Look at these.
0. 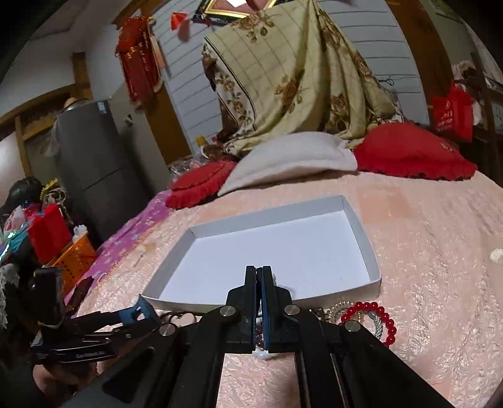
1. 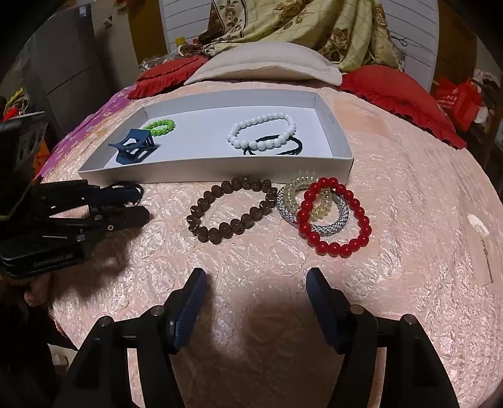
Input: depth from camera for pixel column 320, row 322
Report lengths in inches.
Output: 3.3 inches
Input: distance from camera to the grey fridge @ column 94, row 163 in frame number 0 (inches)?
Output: 42.4 inches
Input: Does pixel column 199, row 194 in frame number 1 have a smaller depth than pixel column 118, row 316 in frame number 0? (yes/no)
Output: yes
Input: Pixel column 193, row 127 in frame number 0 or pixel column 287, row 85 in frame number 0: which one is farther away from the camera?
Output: pixel column 193, row 127 in frame number 0
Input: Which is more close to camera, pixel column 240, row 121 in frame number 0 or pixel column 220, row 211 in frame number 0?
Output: pixel column 220, row 211 in frame number 0
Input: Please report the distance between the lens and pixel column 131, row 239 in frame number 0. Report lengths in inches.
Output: 24.8 inches
